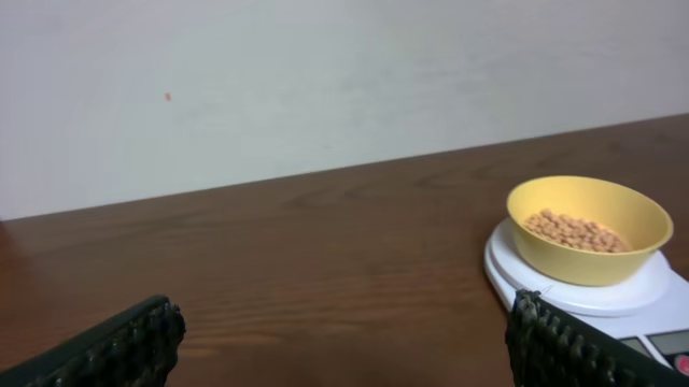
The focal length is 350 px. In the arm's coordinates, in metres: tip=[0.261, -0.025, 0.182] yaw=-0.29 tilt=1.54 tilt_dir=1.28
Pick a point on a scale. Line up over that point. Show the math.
Scale: at (635, 310)
Spot straight below the gripper: below the picture
Offset right in the picture ≈ 0.209 m
Offset up in the picture ≈ 0.126 m
Picture right, in the arm's axes = (cos(yaw), sin(yaw)) = (cos(-0.29), sin(-0.29)) = (0.958, -0.286)
Picture up, in the arm's axes = (-sin(yaw), cos(yaw)) = (0.286, 0.958)
Move = offset right * picture right + offset up * picture up = 0.209 * (0.958, -0.286) + 0.126 * (0.286, 0.958) = (0.236, 0.061) m
Target = tip + move = (0.261, -0.025) + (0.236, 0.061) = (0.497, 0.036) m
Length of the move = sqrt(0.236^2 + 0.061^2) = 0.244 m
Lined up before the move (within 0.02 m)? 0.244 >= 0.02, so no
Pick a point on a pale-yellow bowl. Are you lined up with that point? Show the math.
Pale-yellow bowl: at (587, 198)
Spot straight below the gripper: below the picture
Offset right in the picture ≈ 0.223 m
Offset up in the picture ≈ 0.227 m
Picture right, in the arm's axes = (cos(yaw), sin(yaw)) = (cos(-0.29), sin(-0.29)) = (0.958, -0.286)
Picture up, in the arm's axes = (-sin(yaw), cos(yaw)) = (0.286, 0.958)
Move = offset right * picture right + offset up * picture up = 0.223 * (0.958, -0.286) + 0.227 * (0.286, 0.958) = (0.279, 0.154) m
Target = tip + move = (0.261, -0.025) + (0.279, 0.154) = (0.540, 0.129) m
Length of the move = sqrt(0.279^2 + 0.154^2) = 0.319 m
Lined up (within 0.02 m)? 0.319 >= 0.02, so no
